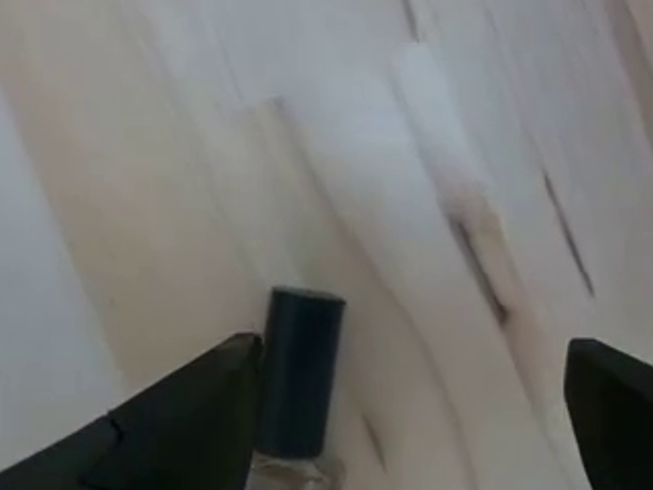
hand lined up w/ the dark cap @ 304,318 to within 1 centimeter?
No.
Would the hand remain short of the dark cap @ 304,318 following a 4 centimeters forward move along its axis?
No.
